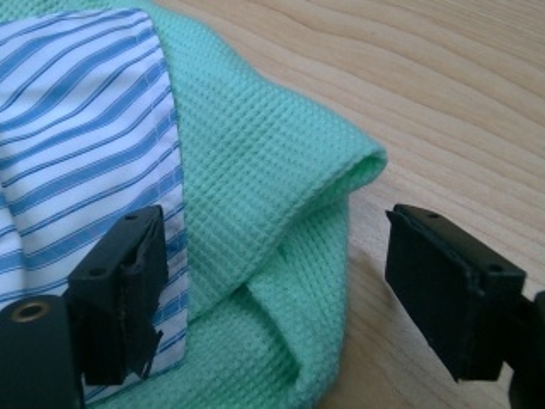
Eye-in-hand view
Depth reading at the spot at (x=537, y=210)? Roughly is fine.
12 centimetres

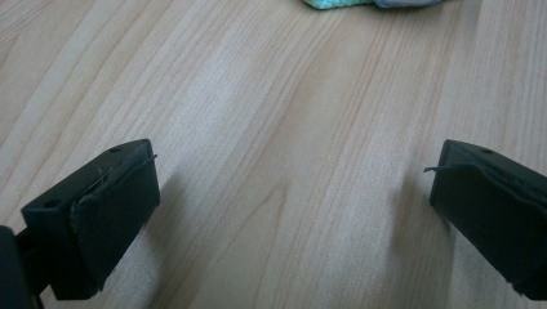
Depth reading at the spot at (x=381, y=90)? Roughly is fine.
11 centimetres

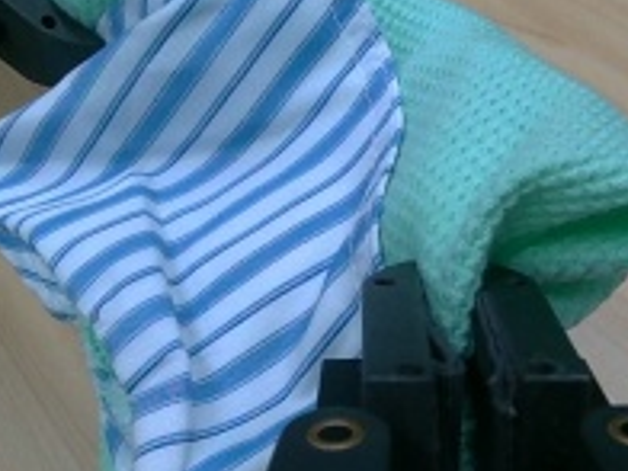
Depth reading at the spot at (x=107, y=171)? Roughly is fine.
15 centimetres

